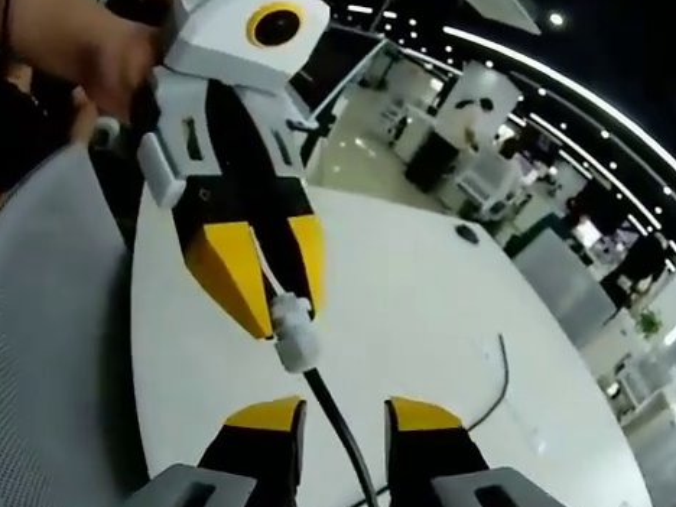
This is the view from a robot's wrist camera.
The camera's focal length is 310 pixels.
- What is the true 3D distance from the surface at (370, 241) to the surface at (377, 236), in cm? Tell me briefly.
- approx 4.3 cm
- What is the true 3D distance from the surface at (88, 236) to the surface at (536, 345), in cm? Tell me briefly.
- approx 97.9 cm
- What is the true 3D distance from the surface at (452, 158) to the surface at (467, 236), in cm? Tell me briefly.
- approx 283.1 cm
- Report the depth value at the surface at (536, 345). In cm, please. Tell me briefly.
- That's 69.0 cm.
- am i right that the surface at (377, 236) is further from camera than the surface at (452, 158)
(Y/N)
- N
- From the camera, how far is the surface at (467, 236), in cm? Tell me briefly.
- Estimated at 97.1 cm.
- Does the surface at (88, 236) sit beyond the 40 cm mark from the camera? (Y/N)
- N
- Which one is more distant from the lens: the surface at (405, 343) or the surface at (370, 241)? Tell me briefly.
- The surface at (370, 241), it's more distant.
